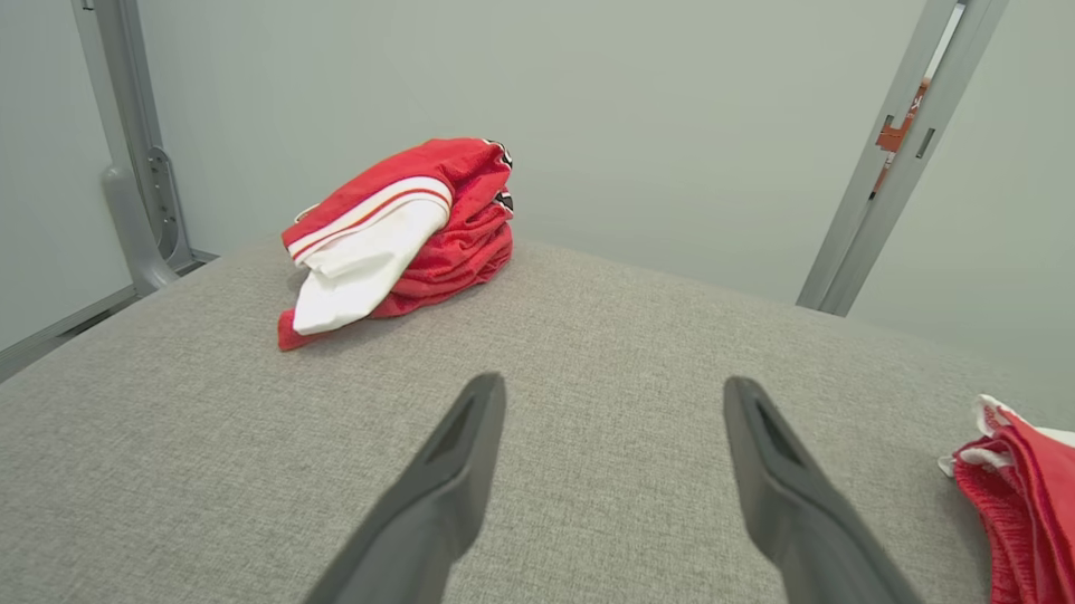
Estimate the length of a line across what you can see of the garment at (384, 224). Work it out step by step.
Physical size: about 9.1 cm
Edges: (366, 170), (414, 309)
Size in the image = sqrt((414 - 366)^2 + (309 - 170)^2) = 147 px
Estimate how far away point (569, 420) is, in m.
0.27
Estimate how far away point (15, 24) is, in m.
0.54
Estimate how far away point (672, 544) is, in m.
0.22
